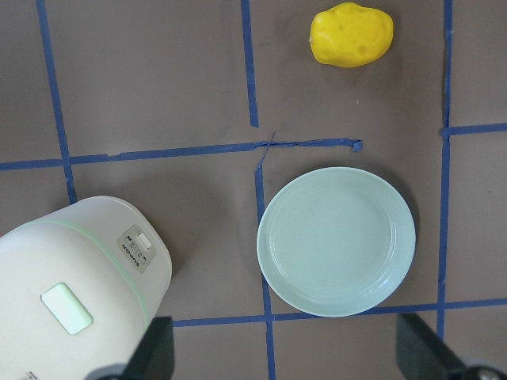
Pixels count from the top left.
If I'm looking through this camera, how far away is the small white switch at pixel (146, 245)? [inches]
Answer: 16.2 in
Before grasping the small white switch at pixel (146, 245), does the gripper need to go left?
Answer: Yes
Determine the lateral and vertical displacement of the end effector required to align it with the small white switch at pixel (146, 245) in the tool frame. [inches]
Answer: 5.3 in to the left, then 1.1 in down
